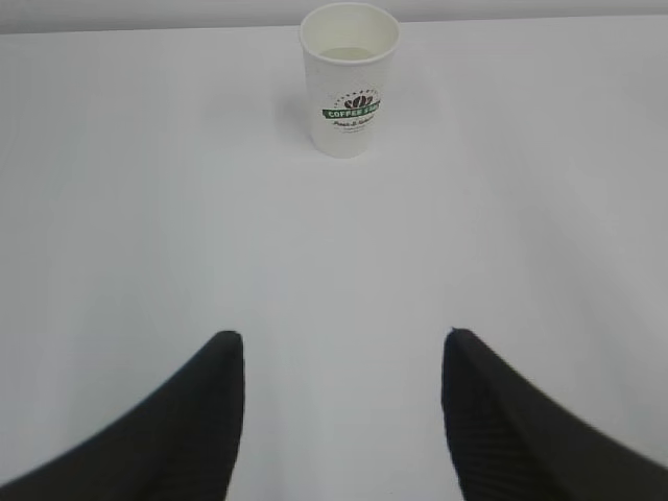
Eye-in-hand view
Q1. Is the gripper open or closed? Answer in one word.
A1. Open

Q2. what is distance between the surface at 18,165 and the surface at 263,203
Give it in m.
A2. 0.224m

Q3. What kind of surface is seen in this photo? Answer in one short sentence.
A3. It is a plain, smooth white surface.

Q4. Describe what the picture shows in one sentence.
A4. A white paper cup with a coffee logo stands near the far edge of a plain white surface, with two dark gripper fingers in the foreground.

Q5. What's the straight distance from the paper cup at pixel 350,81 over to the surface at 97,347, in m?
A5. 0.281m

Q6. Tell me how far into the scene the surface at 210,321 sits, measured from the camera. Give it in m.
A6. 0.387m

